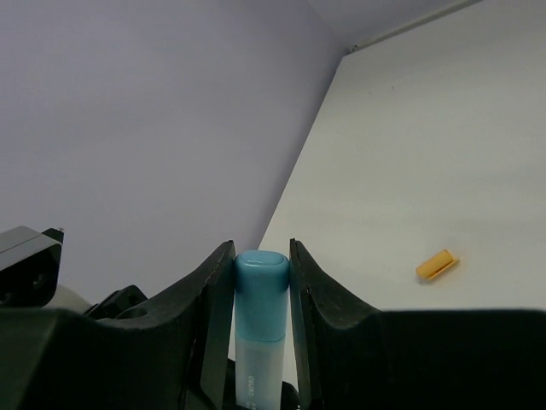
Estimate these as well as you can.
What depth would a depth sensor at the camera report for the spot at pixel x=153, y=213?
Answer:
Approximately 560 millimetres
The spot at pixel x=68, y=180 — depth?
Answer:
Approximately 489 millimetres
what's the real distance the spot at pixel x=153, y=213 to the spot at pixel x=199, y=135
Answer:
Approximately 156 millimetres
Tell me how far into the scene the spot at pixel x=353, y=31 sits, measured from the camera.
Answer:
Approximately 735 millimetres
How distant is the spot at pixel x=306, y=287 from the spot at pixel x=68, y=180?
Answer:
Approximately 507 millimetres
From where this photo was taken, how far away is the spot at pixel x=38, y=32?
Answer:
Approximately 455 millimetres
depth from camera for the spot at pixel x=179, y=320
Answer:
Approximately 67 millimetres
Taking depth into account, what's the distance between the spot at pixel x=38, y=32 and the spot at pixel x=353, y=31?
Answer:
Approximately 588 millimetres
